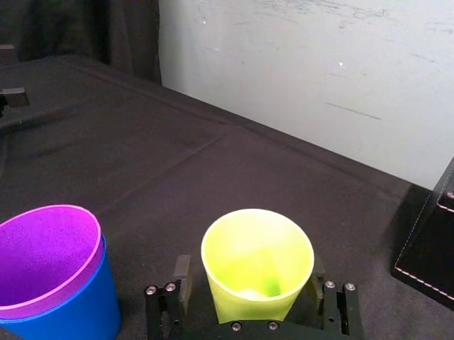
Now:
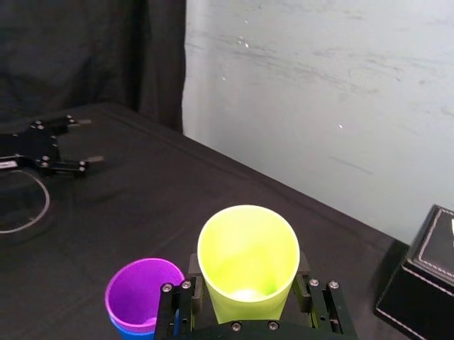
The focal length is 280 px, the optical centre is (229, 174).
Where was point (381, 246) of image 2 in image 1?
[395, 193]
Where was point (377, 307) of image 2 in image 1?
[395, 266]
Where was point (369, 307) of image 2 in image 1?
[385, 266]
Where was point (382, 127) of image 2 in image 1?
[392, 59]
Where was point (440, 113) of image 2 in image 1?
out of view
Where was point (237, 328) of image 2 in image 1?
on the gripper
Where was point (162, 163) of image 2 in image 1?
[127, 112]
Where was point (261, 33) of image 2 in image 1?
out of view
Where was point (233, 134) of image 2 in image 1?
[219, 88]
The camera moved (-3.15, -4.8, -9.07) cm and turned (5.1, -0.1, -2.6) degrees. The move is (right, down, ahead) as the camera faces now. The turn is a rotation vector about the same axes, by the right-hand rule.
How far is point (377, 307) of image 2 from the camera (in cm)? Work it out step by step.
Same point in image 1: (395, 266)
Lens distortion: small
Corrected for the turn = (395, 266) rotated by (-5.1, 0.1, 2.6) degrees = (397, 302)
Shift in x = 397 − 377 = 20 px
Pixels from centre = 397 − 229 = 168 px
Depth = (focal length × move right − pixels from centre × move ahead) ÷ shift = (280 × (-3.15) − 168 × (-9.07)) ÷ 20 = (-882 − (-1523.76)) ÷ 20 = 641.76 ÷ 20 = 32.1 cm
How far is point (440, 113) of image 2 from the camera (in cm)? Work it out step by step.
Same point in image 1: out of view, so can't triangulate
Estimated depth ≈ 53.5 cm
